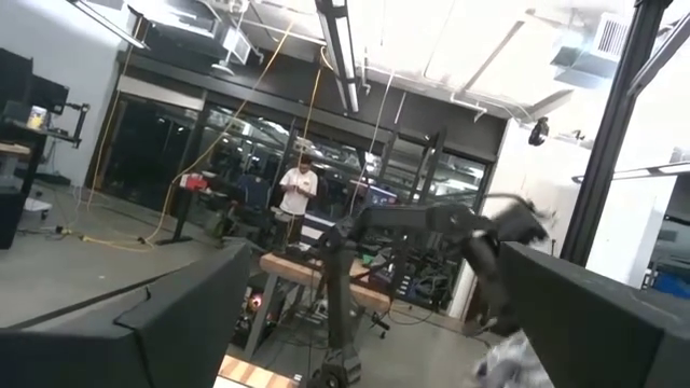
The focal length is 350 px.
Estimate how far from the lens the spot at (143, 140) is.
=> 508 centimetres
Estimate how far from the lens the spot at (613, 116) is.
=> 64 centimetres
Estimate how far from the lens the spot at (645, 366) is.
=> 6 centimetres
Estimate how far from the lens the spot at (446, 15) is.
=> 318 centimetres
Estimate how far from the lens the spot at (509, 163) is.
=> 469 centimetres
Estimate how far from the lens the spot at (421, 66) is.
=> 422 centimetres
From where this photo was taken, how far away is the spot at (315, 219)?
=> 267 centimetres
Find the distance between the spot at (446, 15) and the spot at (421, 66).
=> 104 centimetres
